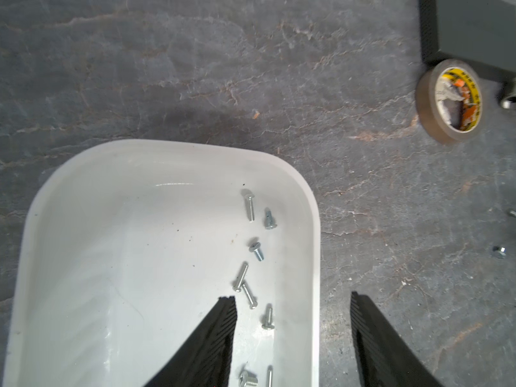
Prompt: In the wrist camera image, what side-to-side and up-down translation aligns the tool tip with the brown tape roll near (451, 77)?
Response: Right: 211 millimetres and up: 82 millimetres

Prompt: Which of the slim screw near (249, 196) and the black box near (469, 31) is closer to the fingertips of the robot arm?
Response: The slim screw

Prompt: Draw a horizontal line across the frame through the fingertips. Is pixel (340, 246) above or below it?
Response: Above

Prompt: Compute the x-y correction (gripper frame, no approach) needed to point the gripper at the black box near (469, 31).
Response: Right: 232 millimetres and up: 132 millimetres

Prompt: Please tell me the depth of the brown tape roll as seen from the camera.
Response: 280 millimetres

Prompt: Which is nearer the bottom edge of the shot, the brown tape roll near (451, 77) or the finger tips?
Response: The finger tips

